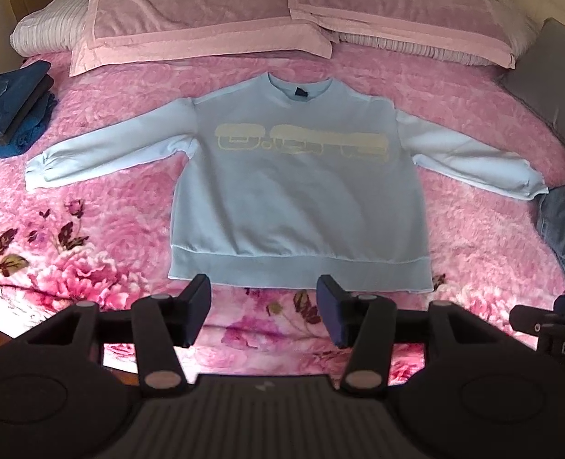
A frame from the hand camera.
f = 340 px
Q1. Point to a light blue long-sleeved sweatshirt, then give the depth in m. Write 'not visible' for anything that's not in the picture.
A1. (x=299, y=191), 0.612 metres

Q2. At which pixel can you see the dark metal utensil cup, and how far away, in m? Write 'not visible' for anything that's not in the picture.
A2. not visible

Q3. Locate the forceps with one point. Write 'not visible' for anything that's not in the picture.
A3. not visible

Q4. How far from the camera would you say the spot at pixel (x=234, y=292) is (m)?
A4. 0.509

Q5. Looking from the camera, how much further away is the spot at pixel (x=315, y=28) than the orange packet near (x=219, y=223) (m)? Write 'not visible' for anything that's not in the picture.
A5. not visible

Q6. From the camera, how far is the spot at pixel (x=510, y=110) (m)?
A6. 0.830

